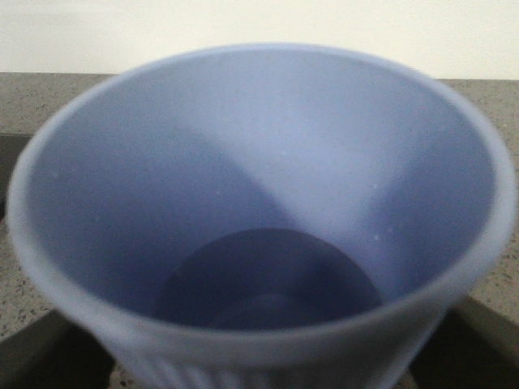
the light blue cup at (339, 146) fingertip range	0.05 meters
